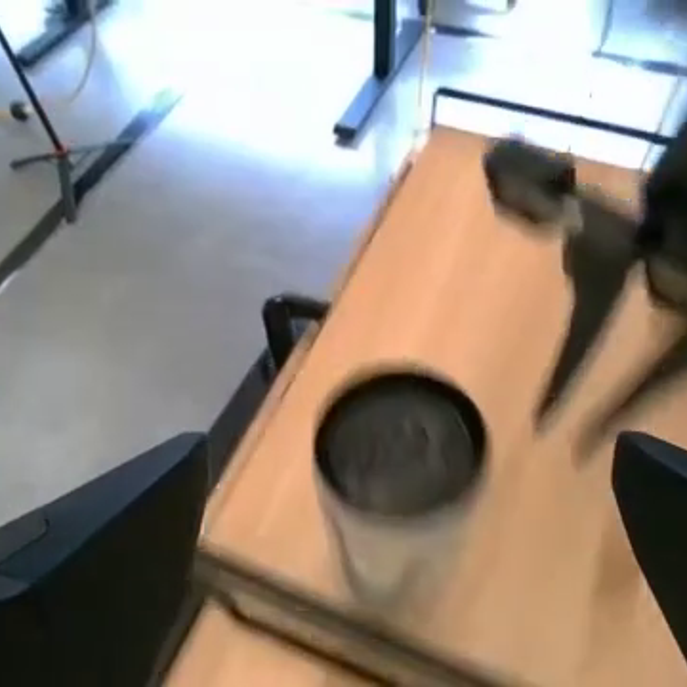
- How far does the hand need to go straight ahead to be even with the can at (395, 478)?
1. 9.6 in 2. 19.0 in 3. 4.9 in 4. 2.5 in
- 4
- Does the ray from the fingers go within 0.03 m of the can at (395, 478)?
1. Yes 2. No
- 2
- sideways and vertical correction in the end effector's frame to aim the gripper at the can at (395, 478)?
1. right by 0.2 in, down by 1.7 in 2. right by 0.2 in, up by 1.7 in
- 1
